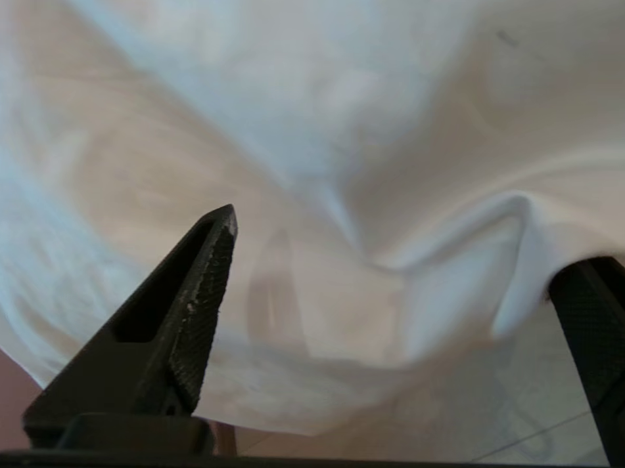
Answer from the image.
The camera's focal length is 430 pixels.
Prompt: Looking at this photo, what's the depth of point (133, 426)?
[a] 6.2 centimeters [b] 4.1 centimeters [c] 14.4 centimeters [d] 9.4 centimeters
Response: [a] 6.2 centimeters

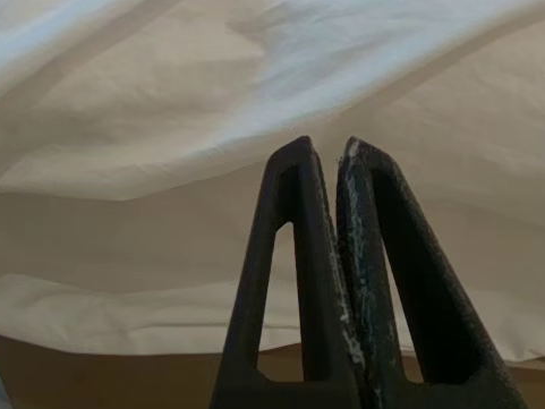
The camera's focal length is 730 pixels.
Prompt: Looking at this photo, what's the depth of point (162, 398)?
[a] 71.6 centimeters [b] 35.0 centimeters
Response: [a] 71.6 centimeters

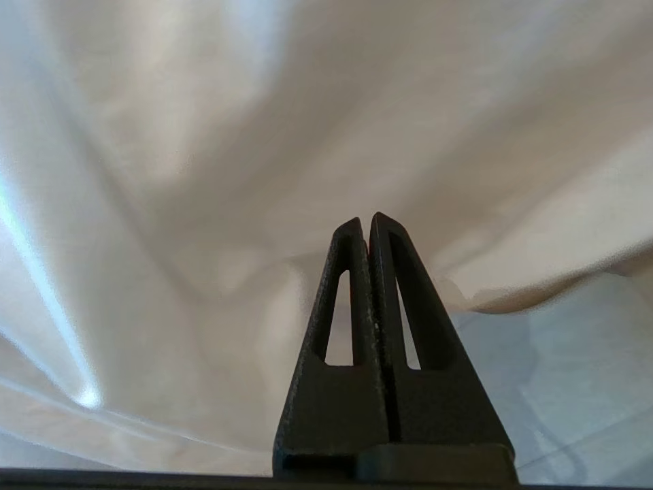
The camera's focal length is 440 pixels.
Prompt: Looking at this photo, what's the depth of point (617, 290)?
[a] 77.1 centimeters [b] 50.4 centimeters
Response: [b] 50.4 centimeters

